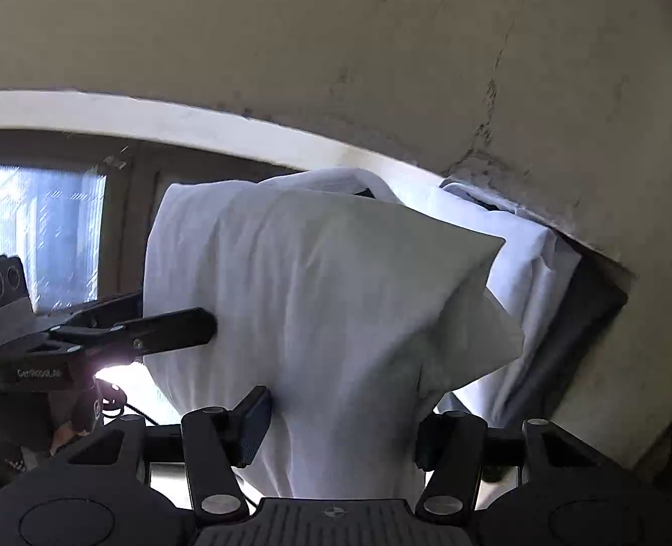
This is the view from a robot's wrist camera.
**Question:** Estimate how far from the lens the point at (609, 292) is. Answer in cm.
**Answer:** ~24.6 cm

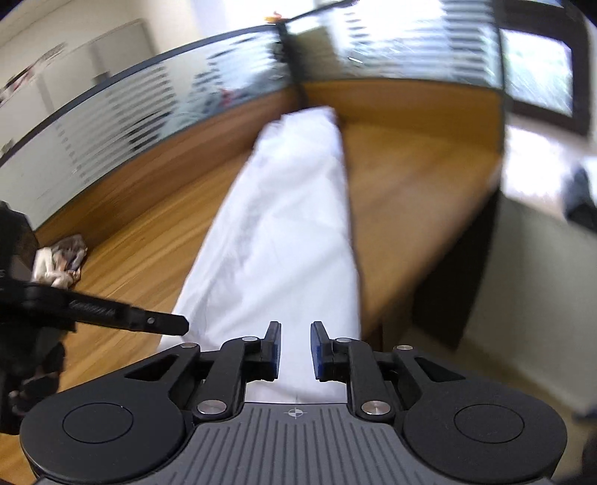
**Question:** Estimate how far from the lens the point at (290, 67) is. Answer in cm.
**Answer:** ~73.7 cm

